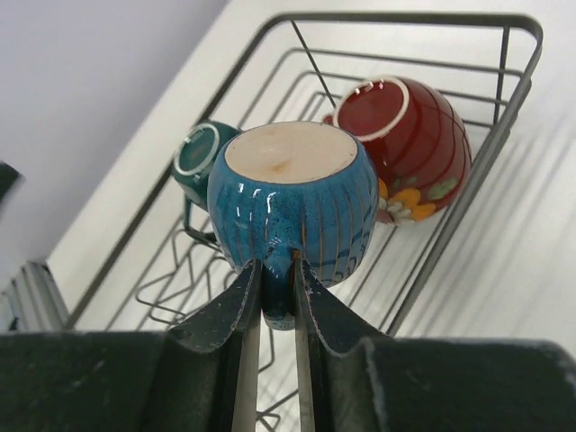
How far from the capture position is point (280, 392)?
30.8cm

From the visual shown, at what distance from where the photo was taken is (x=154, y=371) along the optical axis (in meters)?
0.032

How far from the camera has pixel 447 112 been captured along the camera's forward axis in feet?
0.798

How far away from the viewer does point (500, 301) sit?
0.819ft

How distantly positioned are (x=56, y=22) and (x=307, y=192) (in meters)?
0.632

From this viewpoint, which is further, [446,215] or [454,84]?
[454,84]

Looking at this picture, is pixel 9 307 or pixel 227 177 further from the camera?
pixel 9 307

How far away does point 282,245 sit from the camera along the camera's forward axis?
5.63 inches

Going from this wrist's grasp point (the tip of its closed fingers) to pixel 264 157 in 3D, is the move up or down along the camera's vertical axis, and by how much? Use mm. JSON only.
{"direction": "up", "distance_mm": 47}

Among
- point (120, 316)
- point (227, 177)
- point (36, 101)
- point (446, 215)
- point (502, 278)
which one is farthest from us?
point (36, 101)

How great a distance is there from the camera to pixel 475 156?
0.982 ft

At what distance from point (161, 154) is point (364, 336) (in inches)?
21.83

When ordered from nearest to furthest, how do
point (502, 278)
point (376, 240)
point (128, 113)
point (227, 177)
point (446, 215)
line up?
point (227, 177)
point (502, 278)
point (446, 215)
point (376, 240)
point (128, 113)

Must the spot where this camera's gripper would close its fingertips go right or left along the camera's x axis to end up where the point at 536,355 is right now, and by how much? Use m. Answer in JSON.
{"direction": "right", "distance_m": 0.028}

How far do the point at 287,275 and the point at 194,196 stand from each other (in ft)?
0.571

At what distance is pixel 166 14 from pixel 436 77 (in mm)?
537

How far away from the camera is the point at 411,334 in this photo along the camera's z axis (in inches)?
10.70

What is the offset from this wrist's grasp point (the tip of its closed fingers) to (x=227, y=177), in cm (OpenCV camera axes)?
(-2.2, -3.8, 0.3)

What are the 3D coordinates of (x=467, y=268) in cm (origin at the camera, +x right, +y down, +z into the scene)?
(13.8, 3.8, 26.9)

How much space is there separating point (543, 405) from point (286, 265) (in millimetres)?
107

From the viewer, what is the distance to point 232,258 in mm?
162

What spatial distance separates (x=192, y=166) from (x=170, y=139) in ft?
1.081

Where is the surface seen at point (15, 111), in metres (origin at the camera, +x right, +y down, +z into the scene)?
(-0.441, -0.175, 0.565)

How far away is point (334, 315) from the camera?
0.088 m

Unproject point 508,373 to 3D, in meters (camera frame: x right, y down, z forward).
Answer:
(0.020, 0.014, 0.032)

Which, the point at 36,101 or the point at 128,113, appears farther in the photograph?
the point at 128,113

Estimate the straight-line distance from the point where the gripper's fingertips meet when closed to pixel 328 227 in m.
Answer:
0.027
